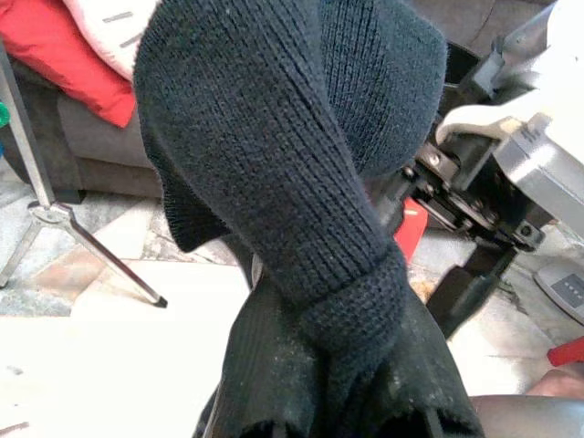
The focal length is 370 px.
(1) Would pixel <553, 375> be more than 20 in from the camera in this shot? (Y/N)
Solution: Y
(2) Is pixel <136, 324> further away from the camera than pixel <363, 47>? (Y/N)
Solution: Y
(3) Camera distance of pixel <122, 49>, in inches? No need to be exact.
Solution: 32 in
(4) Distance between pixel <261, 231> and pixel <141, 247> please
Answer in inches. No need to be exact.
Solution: 45 in
